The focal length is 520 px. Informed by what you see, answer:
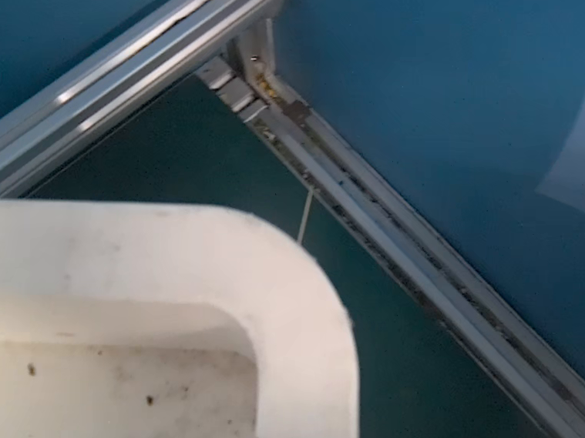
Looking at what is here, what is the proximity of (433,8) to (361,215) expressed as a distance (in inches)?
6.69

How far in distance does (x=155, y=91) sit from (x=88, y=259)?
300 mm

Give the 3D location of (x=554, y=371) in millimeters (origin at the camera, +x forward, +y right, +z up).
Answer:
(361, 181, -100)

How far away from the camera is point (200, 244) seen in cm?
8.8

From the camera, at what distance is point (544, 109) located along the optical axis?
24.3cm

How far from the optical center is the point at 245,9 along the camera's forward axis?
14.25 inches

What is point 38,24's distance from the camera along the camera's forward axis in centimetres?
32.2

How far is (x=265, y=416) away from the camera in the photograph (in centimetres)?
7.9

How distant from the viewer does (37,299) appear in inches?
3.39

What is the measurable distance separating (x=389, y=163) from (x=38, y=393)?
1.071ft

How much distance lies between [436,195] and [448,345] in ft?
0.324

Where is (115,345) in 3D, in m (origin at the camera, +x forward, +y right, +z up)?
(0.106, -0.037, -0.025)

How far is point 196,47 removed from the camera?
360 mm

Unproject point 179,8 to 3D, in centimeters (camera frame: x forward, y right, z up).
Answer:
(35.2, -7.6, 13.0)

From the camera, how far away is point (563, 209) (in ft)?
0.889

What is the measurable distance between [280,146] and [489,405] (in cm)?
23.6

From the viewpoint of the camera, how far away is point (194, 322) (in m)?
0.093
